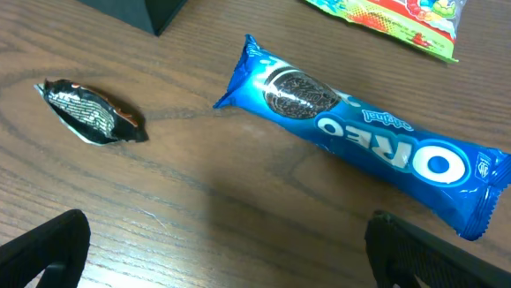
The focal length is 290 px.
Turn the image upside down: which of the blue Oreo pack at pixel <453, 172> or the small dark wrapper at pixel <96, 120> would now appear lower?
the small dark wrapper

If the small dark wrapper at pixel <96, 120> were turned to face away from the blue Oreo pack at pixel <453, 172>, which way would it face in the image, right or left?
left

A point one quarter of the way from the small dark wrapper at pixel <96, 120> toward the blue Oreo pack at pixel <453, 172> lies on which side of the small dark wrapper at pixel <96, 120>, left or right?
right

